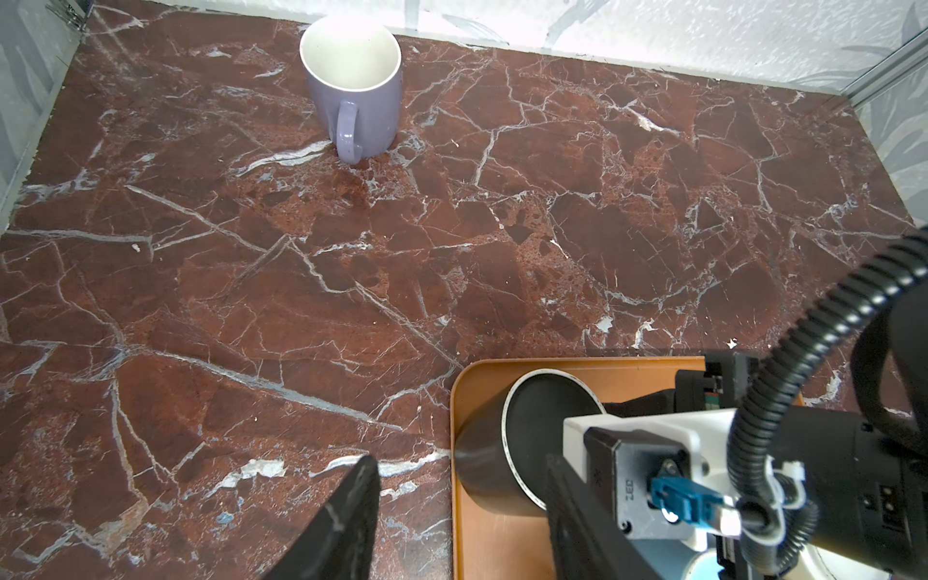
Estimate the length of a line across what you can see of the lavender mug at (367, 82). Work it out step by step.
True size ≈ 8.3 cm
Edges: (312, 98), (401, 73)
Size in pixels = sqrt((401 - 312)^2 + (98 - 73)^2) = 92 px
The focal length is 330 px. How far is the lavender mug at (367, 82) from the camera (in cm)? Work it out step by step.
Depth = focal length * true size / size in pixels = 330 * 8.3 / 92 = 29.8 cm
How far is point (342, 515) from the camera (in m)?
0.07
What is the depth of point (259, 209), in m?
0.32
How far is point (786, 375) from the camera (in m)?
0.08
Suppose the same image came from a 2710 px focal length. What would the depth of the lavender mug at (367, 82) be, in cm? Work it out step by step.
Depth = focal length * true size / size in pixels = 2710 * 8.3 / 92 = 244.5 cm
